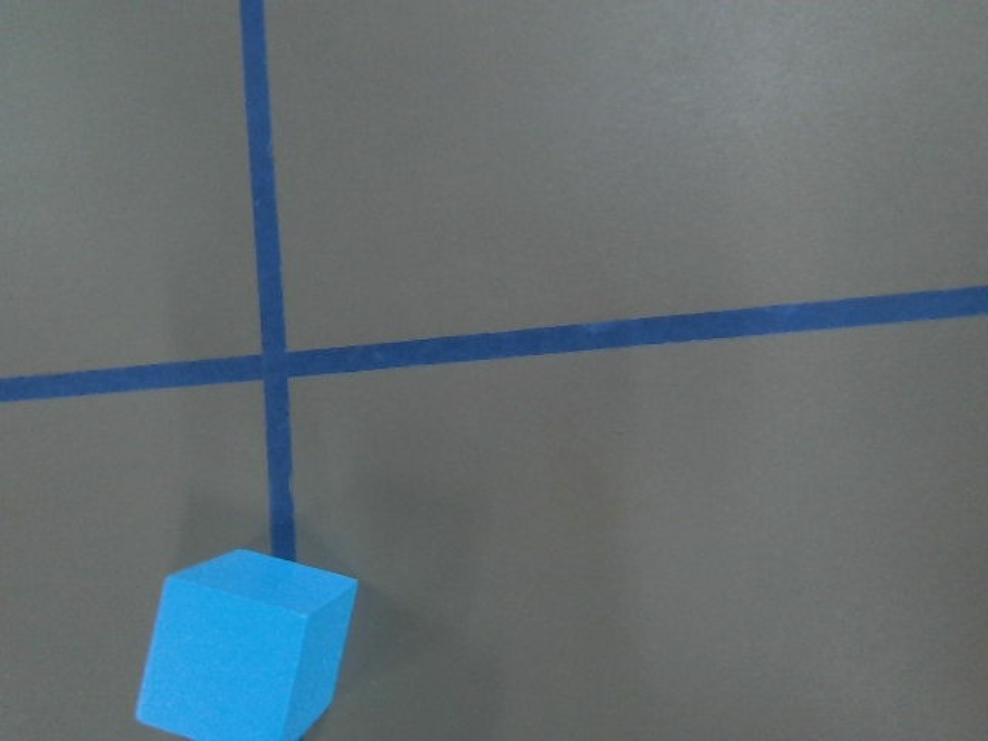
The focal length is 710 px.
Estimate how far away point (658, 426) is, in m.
0.26
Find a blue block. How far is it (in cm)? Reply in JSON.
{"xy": [244, 655], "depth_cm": 22.2}
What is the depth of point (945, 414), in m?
0.24
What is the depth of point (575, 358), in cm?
26.3
